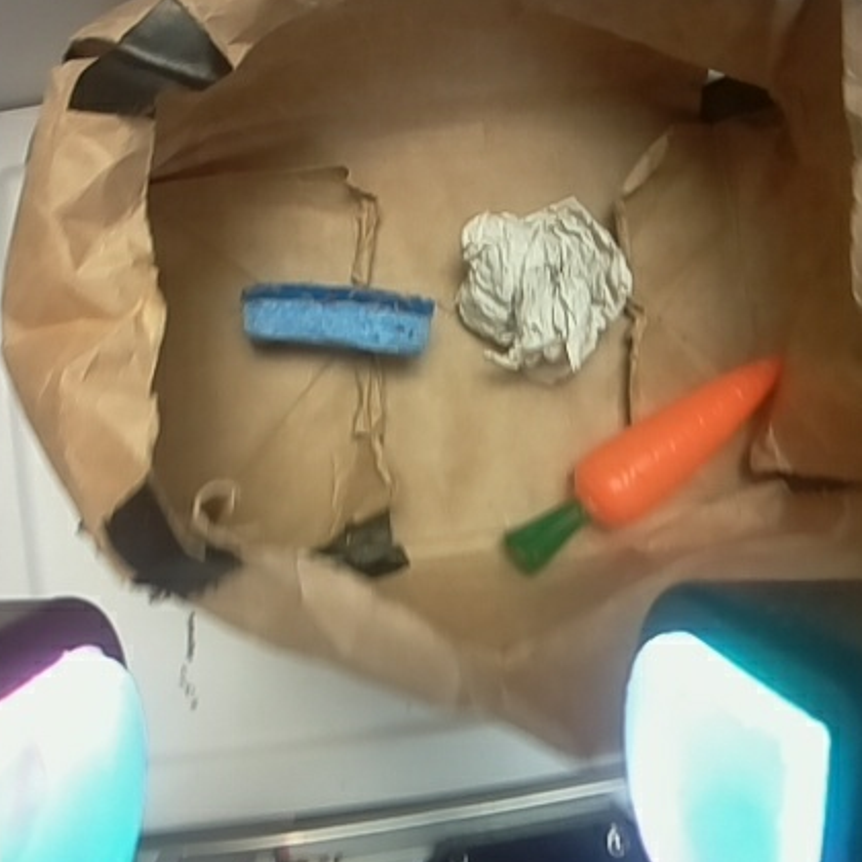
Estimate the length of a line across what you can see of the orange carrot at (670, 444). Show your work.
True size ~ 12.2 cm
Opposite edges: (514, 557), (781, 366)
Size in pixels = sqrt((781 - 514)**2 + (557 - 366)**2) = 328 px
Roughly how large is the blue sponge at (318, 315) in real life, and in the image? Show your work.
True size ~ 6.6 cm
Opposite edges: (243, 307), (429, 327)
Size in pixels = sqrt((429 - 243)**2 + (327 - 307)**2) = 187 px
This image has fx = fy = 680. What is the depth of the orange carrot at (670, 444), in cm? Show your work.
Depth = focal length * true size / size in pixels = 680 * 12.2 / 328 = 25.3 cm
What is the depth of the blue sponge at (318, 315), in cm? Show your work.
Depth = focal length * true size / size in pixels = 680 * 6.6 / 187 = 24.0 cm
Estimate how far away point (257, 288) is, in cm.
24.3
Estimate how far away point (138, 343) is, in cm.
16.5
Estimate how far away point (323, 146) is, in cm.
26.9
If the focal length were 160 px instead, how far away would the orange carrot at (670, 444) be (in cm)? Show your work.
Depth = focal length * true size / size in pixels = 160 * 12.2 / 328 = 6.0 cm
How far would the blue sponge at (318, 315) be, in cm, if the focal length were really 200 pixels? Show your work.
Depth = focal length * true size / size in pixels = 200 * 6.6 / 187 = 7.1 cm
